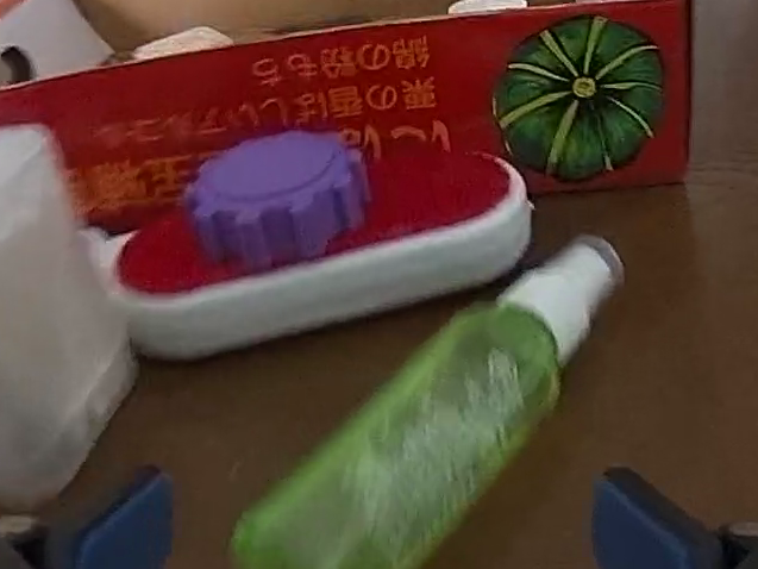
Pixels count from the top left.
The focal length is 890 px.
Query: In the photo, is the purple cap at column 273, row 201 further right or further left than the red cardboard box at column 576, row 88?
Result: left
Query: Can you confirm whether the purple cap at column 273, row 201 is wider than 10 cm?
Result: no
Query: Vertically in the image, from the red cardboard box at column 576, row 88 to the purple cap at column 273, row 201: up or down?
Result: down
